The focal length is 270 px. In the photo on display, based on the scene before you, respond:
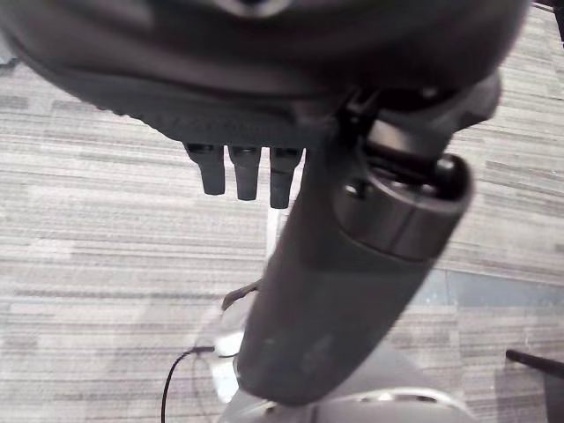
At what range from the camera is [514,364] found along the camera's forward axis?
2.278ft

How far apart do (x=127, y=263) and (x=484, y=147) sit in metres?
1.049

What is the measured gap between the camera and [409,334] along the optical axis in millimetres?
659

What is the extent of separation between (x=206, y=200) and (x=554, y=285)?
3.367 ft

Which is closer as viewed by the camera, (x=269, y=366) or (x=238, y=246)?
(x=269, y=366)

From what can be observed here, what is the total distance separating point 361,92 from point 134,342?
0.633 m

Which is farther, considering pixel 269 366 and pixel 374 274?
pixel 269 366

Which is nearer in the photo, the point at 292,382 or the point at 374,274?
the point at 374,274

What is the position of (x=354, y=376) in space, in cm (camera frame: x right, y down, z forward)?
(3.9, 8.7, 14.5)

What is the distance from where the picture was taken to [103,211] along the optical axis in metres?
0.571

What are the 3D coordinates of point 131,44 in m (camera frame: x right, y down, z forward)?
(-0.024, -0.028, 0.042)

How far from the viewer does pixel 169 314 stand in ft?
1.817

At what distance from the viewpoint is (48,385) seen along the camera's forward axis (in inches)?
18.91

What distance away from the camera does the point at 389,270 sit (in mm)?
71

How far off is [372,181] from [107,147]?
0.705 meters

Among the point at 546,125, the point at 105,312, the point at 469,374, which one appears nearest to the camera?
the point at 105,312

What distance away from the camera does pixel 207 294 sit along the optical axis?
578 millimetres

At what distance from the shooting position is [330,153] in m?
0.066

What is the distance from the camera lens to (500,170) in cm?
82.3

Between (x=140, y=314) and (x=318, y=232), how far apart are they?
0.592 metres

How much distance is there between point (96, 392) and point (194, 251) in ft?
1.039

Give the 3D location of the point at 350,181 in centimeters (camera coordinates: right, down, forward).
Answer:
(1.6, -0.9, 6.2)

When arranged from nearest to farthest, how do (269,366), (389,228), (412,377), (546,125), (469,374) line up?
(389,228)
(269,366)
(412,377)
(469,374)
(546,125)
